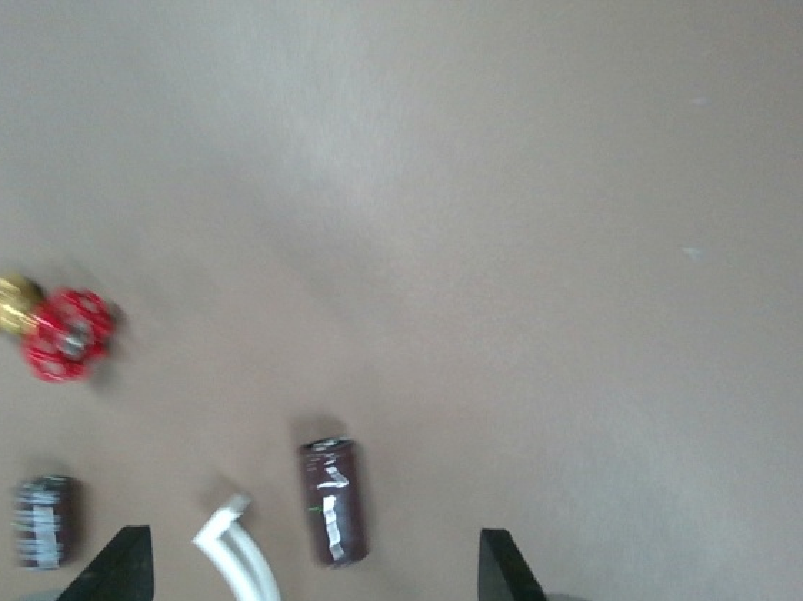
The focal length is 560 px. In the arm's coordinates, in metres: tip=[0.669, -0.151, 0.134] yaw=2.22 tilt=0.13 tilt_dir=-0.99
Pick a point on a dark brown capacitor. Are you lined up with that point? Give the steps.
Dark brown capacitor: pixel (327, 460)
Where the gripper would land: (363, 442)
Offset right in the picture: about -0.017 m
Offset up in the picture: about -0.004 m
Picture right, in the arm's axes = (cos(yaw), sin(yaw)) = (cos(2.22), sin(2.22)) = (-0.605, 0.797)
Picture up, in the arm's axes = (-sin(yaw), cos(yaw)) = (-0.797, -0.605)
Move = offset right * picture right + offset up * picture up = -0.017 * (-0.605, 0.797) + (-0.004) * (-0.797, -0.605) = (0.013, -0.011) m
New position = tip + move = (0.669, -0.151) + (0.013, -0.011) = (0.682, -0.162) m
Length of the move = sqrt(0.013^2 + (-0.011)^2) = 0.017 m
Lined up (within 0.02 m)? 0.017 < 0.02, so yes
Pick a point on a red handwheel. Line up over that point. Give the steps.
Red handwheel: pixel (75, 321)
Where the gripper would land: (363, 442)
Offset right in the picture: about -0.144 m
Offset up in the picture: about 0.069 m
Picture right, in the arm's axes = (cos(yaw), sin(yaw)) = (cos(2.22), sin(2.22)) = (-0.605, 0.797)
Picture up, in the arm's axes = (-sin(yaw), cos(yaw)) = (-0.797, -0.605)
Move = offset right * picture right + offset up * picture up = -0.144 * (-0.605, 0.797) + 0.069 * (-0.797, -0.605) = (0.032, -0.157) m
New position = tip + move = (0.669, -0.151) + (0.032, -0.157) = (0.701, -0.308) m
Length of the move = sqrt(0.032^2 + (-0.157)^2) = 0.160 m
Already lined up (within 0.02 m)? 0.160 >= 0.02, so no
